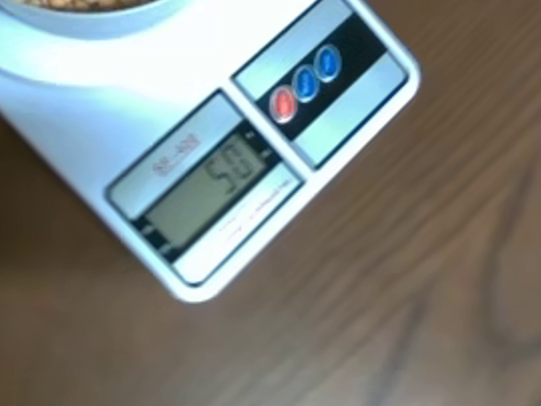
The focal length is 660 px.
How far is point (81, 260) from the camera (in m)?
0.275
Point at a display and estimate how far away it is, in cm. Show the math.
Position in the image: (220, 177)
Opposite edges: (161, 232), (252, 149)
Apparent span = sqrt((252 - 161)**2 + (232 - 149)**2) = 123 px
True span ~ 5.2 cm
Depth = focal length * true span / apparent span = 660 * 5.2 / 123 = 27.9 cm
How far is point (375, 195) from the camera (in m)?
0.303
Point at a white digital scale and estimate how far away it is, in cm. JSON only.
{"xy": [198, 117], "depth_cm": 27.4}
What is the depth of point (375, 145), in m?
0.309
